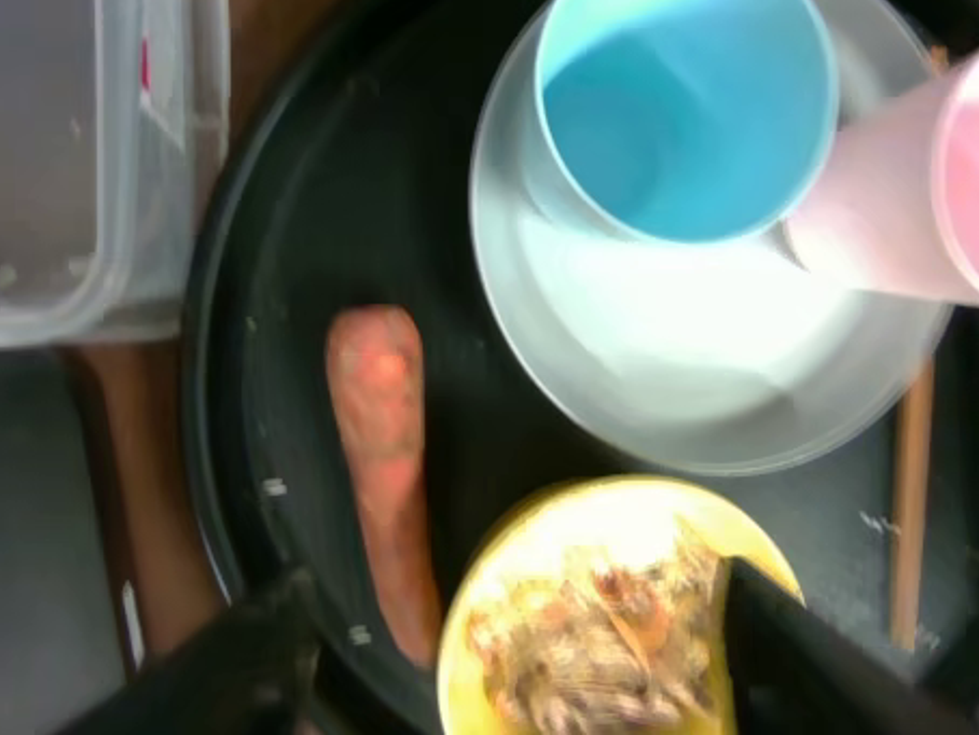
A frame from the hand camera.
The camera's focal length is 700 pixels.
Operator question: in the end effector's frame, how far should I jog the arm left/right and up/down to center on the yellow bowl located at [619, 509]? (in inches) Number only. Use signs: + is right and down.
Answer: 1.3, 3.0
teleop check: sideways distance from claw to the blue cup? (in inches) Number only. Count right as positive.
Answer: 2.0
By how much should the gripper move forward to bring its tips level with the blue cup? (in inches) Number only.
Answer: 6.5
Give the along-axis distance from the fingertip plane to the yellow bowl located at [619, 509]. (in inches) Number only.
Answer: 4.4
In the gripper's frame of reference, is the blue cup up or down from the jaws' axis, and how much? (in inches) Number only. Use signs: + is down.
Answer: -2.1
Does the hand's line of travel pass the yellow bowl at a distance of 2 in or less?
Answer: No
